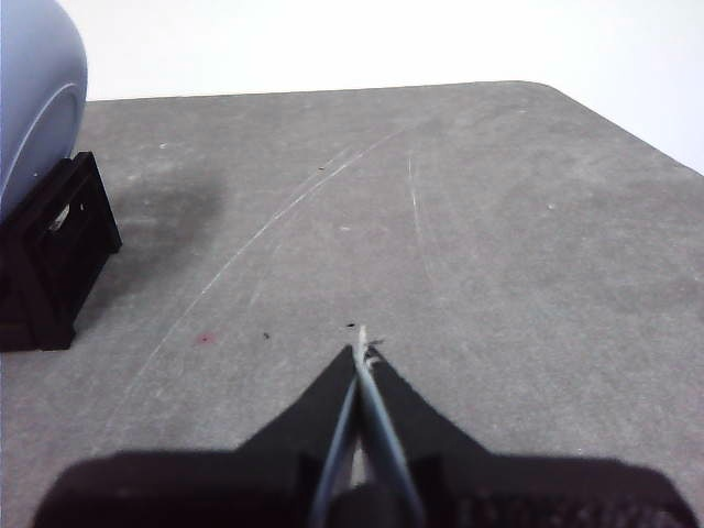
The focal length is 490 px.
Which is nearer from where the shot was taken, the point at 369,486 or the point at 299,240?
the point at 369,486

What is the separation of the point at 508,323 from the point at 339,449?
24.3cm

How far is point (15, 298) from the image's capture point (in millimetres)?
275

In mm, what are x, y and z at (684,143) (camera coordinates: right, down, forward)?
(526, -194, 809)

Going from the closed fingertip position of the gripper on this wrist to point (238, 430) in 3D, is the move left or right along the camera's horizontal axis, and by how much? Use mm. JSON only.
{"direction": "left", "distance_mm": 61}

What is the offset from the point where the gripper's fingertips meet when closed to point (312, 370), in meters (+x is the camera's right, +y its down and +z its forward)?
(-0.027, 0.036, 0.149)

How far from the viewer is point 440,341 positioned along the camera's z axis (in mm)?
302

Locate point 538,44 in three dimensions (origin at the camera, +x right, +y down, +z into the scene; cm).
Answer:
(26.1, -32.0, 73.2)

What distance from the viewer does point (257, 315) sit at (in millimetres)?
322

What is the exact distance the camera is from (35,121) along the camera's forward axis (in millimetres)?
248

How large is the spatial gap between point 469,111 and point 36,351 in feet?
1.854

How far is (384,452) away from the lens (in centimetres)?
9.1

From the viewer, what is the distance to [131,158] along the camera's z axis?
53.3 centimetres

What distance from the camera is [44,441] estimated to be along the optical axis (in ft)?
0.798

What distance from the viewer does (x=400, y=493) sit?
78 mm

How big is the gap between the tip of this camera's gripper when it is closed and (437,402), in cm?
14.5

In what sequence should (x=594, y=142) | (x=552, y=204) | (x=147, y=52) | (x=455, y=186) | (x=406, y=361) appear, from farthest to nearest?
1. (x=147, y=52)
2. (x=594, y=142)
3. (x=455, y=186)
4. (x=552, y=204)
5. (x=406, y=361)

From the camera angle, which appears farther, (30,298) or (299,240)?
(299,240)

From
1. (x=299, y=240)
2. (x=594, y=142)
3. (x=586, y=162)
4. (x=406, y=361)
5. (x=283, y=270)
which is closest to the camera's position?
(x=406, y=361)

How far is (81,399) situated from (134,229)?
0.182 metres

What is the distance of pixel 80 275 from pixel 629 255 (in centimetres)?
39.4

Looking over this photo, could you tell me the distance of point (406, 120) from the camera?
0.637 m

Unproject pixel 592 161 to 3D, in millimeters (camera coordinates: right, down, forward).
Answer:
(245, -108, 528)

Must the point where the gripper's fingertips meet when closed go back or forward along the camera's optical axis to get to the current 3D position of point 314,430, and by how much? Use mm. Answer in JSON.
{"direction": "back", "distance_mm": 49}

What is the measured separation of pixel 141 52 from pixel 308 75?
0.230 metres

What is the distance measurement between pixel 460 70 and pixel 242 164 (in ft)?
1.308

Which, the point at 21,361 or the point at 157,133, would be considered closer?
the point at 21,361
